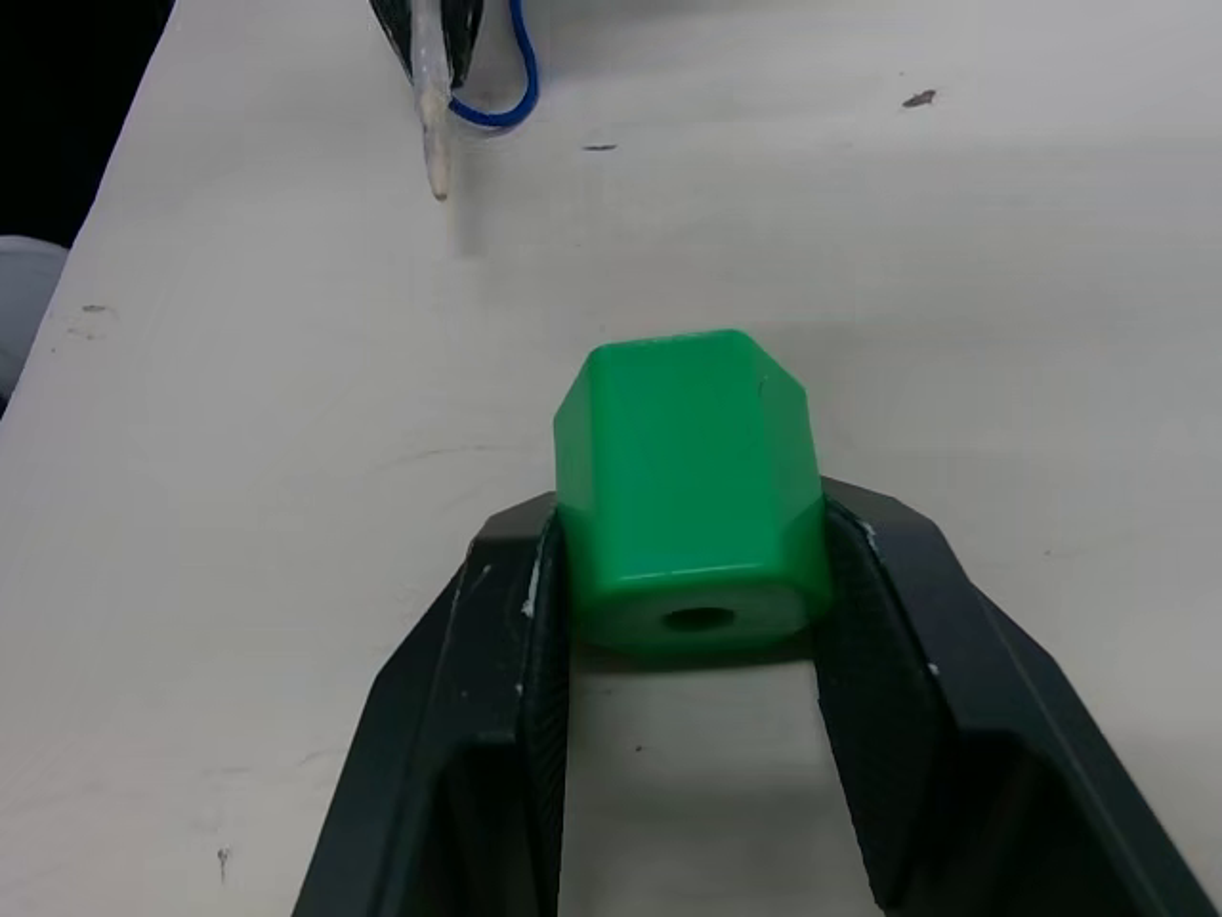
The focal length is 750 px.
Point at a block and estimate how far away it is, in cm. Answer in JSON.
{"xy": [692, 501], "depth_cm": 7.6}
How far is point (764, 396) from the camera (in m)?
0.081
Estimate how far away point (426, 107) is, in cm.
12.1
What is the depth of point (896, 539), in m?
0.074
